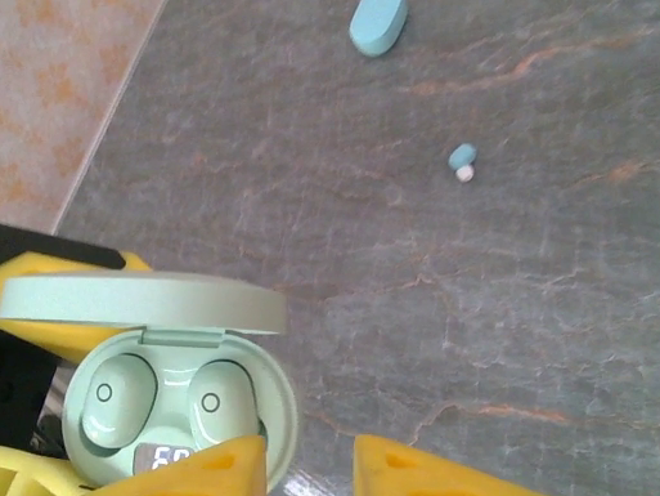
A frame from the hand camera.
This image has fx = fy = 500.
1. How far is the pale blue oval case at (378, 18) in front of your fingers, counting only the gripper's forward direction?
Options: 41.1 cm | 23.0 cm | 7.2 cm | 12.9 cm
41.1 cm
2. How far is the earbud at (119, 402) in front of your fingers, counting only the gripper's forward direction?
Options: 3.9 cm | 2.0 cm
2.0 cm
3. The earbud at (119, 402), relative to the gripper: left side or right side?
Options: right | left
left
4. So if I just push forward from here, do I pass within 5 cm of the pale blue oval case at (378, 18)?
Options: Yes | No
No
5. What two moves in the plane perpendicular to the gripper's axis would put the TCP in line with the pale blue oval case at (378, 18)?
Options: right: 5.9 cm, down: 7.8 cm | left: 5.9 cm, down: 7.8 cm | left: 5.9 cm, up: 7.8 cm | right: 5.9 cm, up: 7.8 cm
right: 5.9 cm, up: 7.8 cm
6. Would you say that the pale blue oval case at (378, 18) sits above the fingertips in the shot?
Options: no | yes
yes
